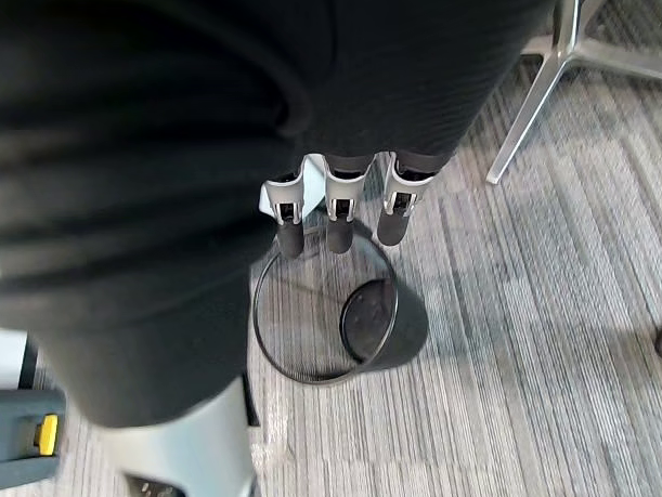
depth of the bin at (331, 316) 69.4 cm
Who's farther from the camera here, the surface at (307, 449) or the surface at (645, 272)? The surface at (307, 449)
I want to know how far the surface at (523, 171) is from the camera. 57.3 cm
depth from camera for the surface at (601, 338) 45.9 cm
